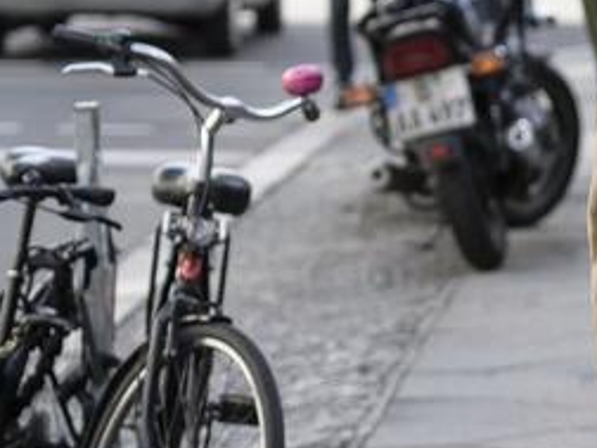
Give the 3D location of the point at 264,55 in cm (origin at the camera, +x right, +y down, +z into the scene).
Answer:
(-21, -104, 2181)

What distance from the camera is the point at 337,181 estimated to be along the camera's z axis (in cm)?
1410

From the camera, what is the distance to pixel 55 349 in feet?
21.2

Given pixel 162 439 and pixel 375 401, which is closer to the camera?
pixel 162 439

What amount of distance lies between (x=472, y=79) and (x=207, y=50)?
1027cm

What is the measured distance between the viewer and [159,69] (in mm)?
6494

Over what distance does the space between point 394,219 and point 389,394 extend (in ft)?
12.8

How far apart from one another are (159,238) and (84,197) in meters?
0.15

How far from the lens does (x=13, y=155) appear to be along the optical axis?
6410 mm

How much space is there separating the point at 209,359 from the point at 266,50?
16069 millimetres

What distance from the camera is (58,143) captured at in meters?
16.0

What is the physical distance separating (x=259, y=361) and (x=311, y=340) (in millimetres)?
3752

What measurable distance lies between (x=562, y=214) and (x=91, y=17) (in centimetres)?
1175

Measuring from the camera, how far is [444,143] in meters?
11.0

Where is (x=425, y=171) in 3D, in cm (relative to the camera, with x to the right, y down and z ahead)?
(43, -17, 1179)

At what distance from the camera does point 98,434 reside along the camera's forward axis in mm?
6252

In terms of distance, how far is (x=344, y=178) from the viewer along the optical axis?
558 inches

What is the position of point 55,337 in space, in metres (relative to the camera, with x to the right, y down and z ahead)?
(-0.44, 0.21, 6.46)

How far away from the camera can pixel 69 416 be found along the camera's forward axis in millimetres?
6599
